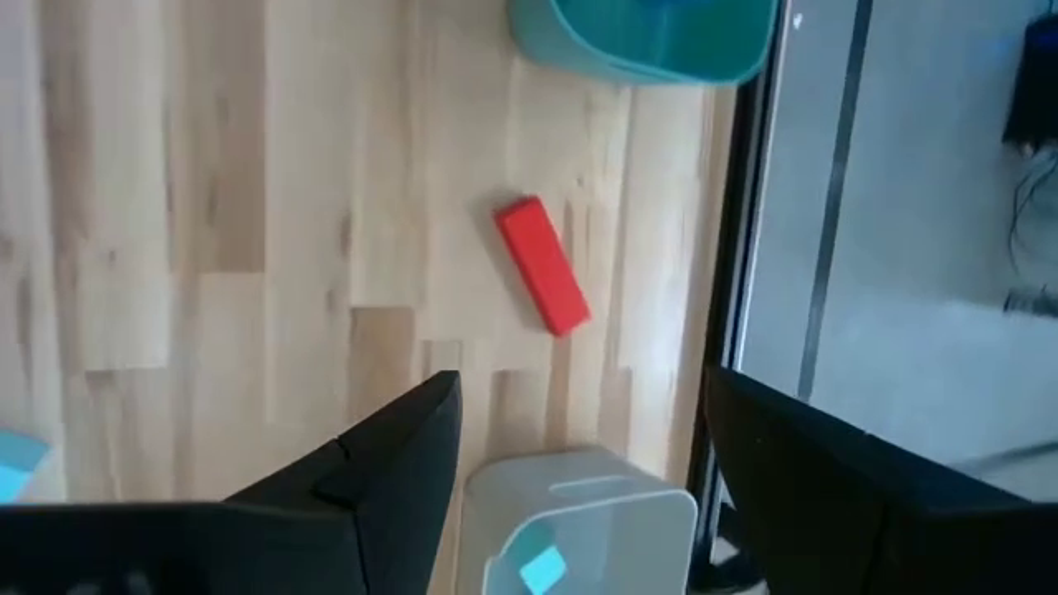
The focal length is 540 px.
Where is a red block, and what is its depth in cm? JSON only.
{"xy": [523, 222], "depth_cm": 33.3}
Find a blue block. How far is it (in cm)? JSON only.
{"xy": [23, 452], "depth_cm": 24.4}
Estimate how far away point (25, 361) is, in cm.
24.8
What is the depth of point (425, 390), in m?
0.094
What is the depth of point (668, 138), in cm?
38.8
